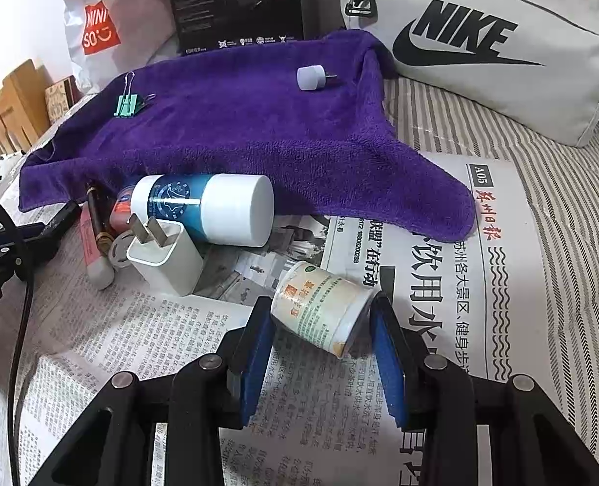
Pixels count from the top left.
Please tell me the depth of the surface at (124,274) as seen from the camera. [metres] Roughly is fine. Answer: 0.15 metres
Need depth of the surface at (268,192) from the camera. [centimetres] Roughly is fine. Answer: 15 centimetres
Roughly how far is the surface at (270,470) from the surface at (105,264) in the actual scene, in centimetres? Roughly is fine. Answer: 14 centimetres
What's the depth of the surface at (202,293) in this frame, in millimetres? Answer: 141 millimetres
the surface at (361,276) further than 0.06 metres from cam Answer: yep
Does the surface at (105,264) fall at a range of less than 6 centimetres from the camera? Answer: nope
